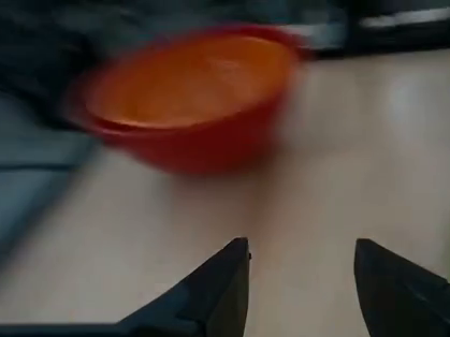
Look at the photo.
Query: Tell me whether the jaws would still fall short of the red bowl @ (216, 145) once pushed 20 inches along their axis.
Result: No.
Query: How far forward, along the gripper's axis, is the orange bowl @ (180, 103) from the tips of the jaws? Report lengths in inches. Just the number.
Result: 14.4
Query: Looking at the gripper, is the red bowl @ (216, 145) off to its left or its right?
Result: left
Query: Exercise: find the lateral displacement from the fingertips to the orange bowl @ (180, 103). Report lengths in inches. Just the number. Count left as positive.
Result: 5.4
